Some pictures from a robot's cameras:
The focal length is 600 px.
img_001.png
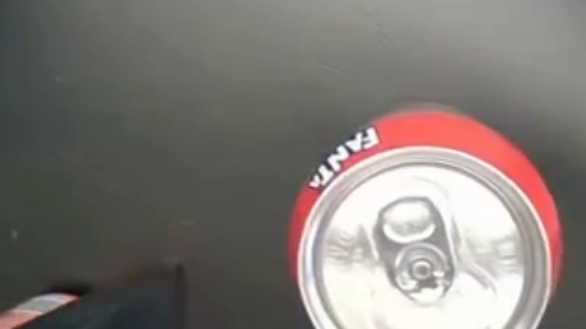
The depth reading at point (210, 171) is 265 mm.
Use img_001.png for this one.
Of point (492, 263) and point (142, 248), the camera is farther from point (142, 248).
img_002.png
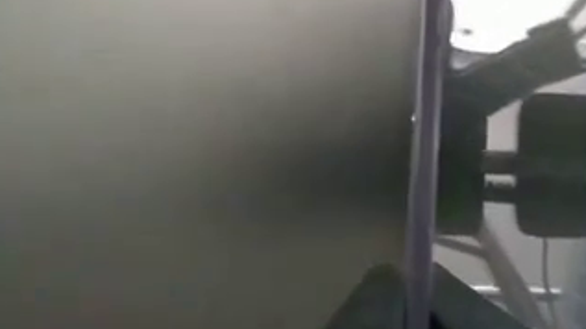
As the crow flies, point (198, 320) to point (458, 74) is 100 mm.
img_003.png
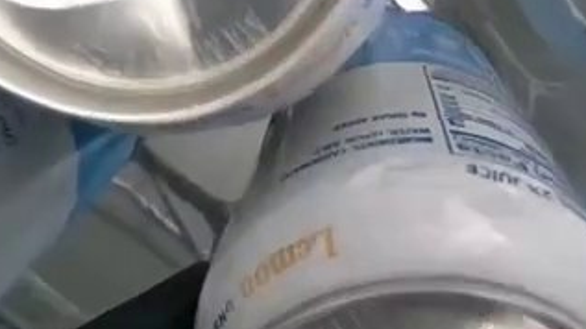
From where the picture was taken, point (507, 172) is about 79 mm away.
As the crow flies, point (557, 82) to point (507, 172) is 132 mm.
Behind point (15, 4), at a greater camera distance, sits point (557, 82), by 126 mm.
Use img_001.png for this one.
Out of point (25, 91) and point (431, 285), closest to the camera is point (431, 285).
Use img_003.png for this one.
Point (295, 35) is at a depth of 68 mm.
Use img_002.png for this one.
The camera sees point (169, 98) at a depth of 162 mm.
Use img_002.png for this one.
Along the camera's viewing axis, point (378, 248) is 160 mm out.
